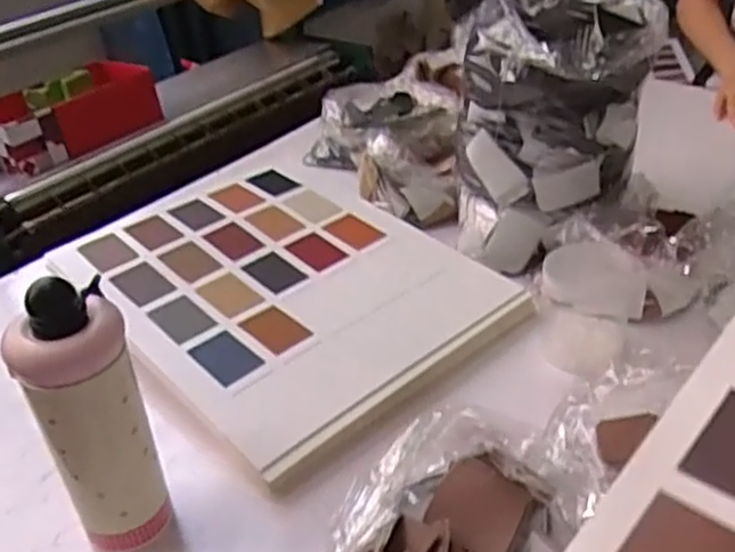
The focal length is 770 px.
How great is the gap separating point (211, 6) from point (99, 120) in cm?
38.1

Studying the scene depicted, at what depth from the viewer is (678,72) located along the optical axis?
1.761 meters

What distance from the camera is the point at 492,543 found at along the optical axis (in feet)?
1.771

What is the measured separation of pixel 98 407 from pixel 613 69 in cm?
57.1

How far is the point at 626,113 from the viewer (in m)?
0.821

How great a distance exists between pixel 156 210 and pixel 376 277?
0.314 meters

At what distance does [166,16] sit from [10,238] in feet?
3.468

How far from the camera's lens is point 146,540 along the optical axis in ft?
2.023

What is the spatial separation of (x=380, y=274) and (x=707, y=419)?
0.534m

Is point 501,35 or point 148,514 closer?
point 148,514

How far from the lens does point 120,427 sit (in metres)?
0.567

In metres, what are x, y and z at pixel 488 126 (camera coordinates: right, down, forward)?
(0.130, -0.161, 0.831)

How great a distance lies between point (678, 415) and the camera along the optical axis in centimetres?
35.5

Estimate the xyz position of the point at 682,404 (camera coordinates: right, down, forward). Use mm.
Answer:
(146, 60, 357)

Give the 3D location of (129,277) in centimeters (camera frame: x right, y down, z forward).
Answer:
(-26.3, 0.2, 85.5)

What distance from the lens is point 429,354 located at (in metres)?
0.768

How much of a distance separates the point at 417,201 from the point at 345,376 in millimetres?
319

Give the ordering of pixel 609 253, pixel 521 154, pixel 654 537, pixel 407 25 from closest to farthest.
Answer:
pixel 654 537 → pixel 609 253 → pixel 521 154 → pixel 407 25

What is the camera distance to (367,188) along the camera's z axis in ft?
3.308

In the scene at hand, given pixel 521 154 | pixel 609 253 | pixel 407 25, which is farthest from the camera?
pixel 407 25

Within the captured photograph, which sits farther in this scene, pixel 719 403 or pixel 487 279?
pixel 487 279

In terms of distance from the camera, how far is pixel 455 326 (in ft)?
2.597

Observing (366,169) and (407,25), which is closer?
(366,169)
